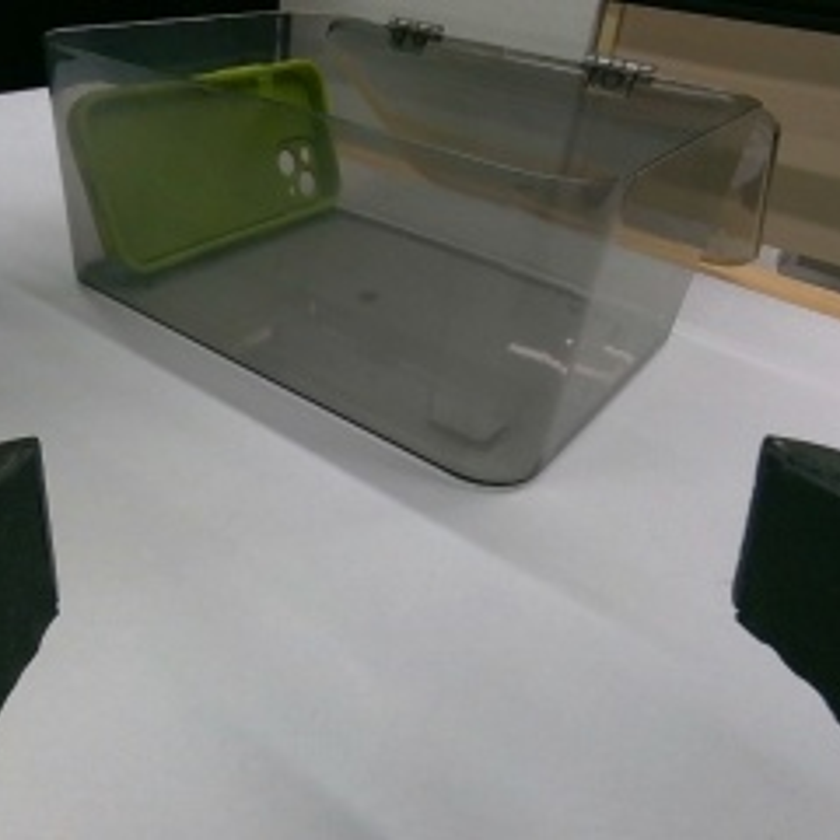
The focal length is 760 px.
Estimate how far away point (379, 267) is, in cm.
22.4
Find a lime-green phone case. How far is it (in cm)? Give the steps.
Location: (201, 166)
Endpoints: (185, 77), (220, 248)
Span in pixels = sqrt((220 - 185)**2 + (248 - 77)**2) = 175 px
Real span ~ 5.5 cm
Depth = focal length * real span / span in pixels = 760 * 5.5 / 175 = 23.9 cm
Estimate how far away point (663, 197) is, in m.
0.22
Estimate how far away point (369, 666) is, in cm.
18.1
